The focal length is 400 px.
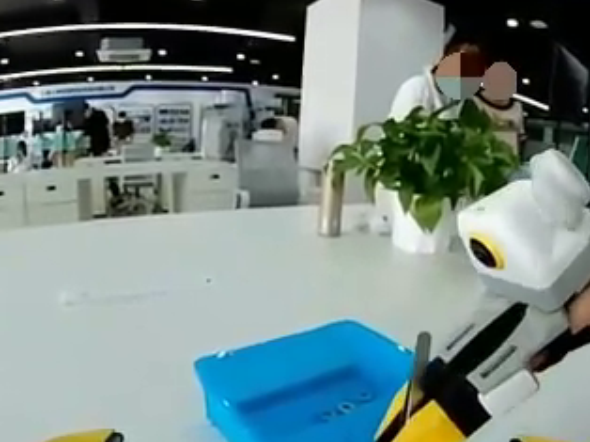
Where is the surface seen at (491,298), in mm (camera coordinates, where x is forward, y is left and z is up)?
(245, -134, -52)

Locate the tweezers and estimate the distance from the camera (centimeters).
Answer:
[414,390], 21.6 centimeters

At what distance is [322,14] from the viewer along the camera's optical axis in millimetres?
3279

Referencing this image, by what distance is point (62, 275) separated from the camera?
23.82 inches

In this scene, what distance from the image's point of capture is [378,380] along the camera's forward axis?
1.143 ft

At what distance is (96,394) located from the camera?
315 millimetres

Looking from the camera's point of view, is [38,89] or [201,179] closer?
[201,179]

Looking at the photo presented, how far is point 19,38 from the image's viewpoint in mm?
3773

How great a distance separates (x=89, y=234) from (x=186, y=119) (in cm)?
427.4

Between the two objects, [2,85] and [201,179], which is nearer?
[201,179]

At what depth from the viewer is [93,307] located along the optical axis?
49.7 centimetres

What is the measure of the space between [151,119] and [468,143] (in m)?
4.748

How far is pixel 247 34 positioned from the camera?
14.712 ft

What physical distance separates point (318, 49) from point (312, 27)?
291mm

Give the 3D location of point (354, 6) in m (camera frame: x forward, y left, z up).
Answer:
(2.850, -0.446, 1.739)

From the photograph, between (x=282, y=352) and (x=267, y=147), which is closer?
(x=282, y=352)

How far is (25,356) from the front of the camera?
1.166 ft

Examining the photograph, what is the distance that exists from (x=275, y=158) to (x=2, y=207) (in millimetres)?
1913
